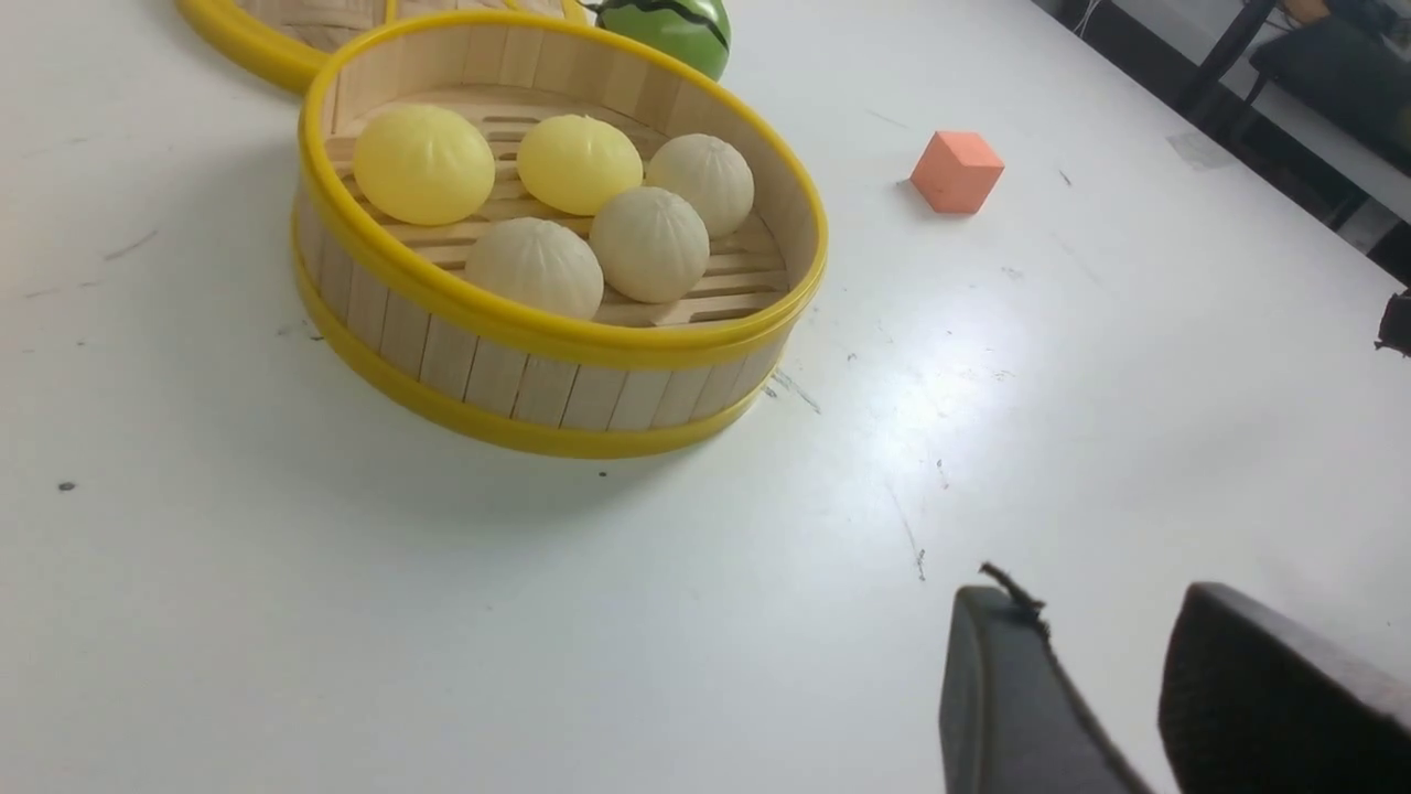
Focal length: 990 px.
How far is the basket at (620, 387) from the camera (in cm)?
37.3
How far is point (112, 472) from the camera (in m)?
0.325
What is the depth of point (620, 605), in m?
0.354
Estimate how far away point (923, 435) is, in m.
0.473
